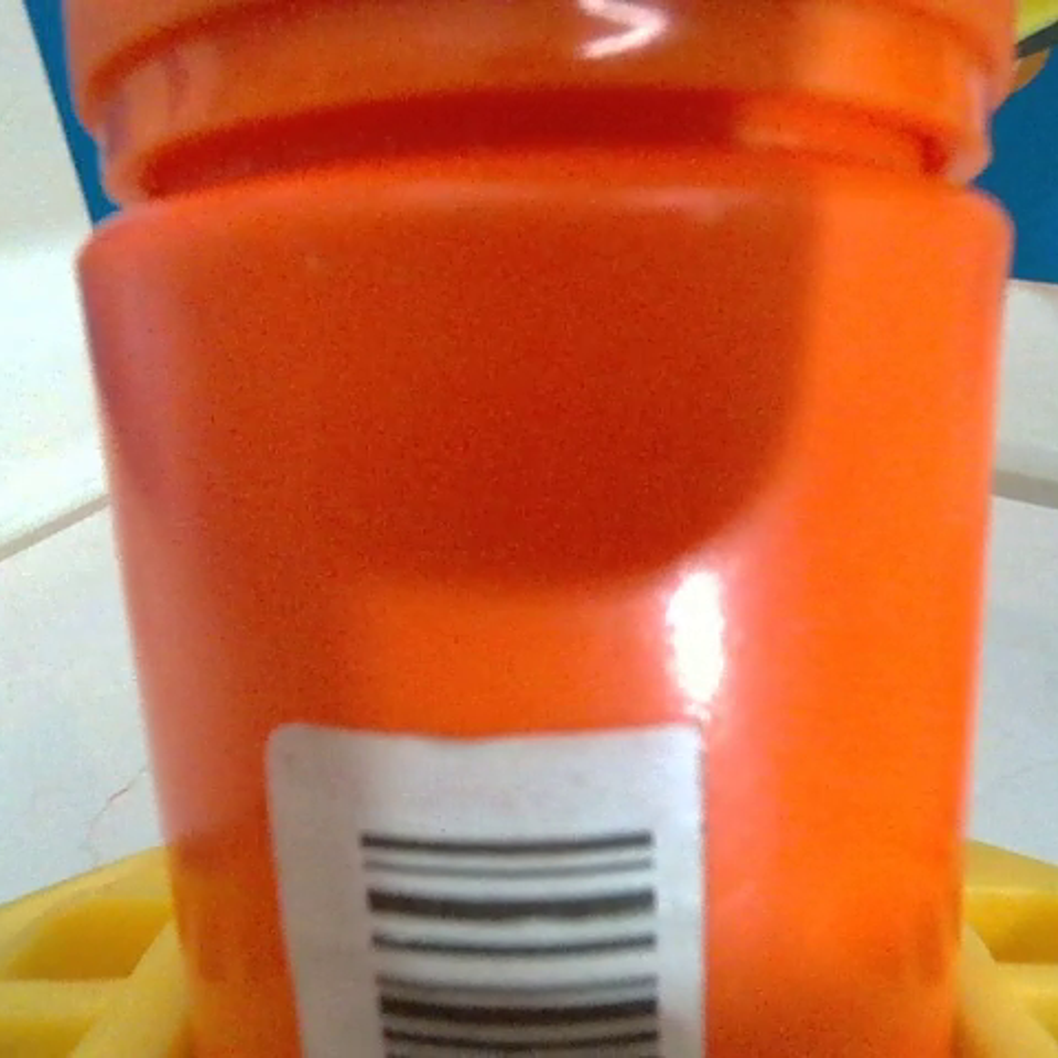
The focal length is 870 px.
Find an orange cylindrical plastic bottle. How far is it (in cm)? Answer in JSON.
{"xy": [538, 552], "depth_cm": 4.4}
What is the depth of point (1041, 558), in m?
0.509
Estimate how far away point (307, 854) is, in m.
0.049
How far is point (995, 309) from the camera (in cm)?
5.1
